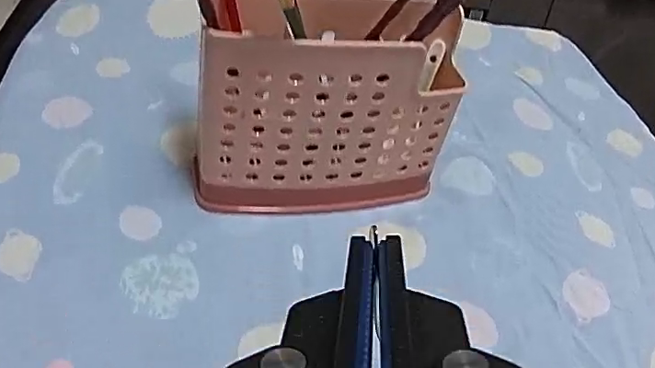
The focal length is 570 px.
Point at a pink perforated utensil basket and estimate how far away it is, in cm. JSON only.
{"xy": [316, 123], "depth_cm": 36.3}
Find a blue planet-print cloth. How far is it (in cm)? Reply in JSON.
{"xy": [80, 277], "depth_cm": 30.8}
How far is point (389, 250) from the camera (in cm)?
11.6
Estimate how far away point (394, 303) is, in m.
0.098
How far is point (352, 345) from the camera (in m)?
0.085
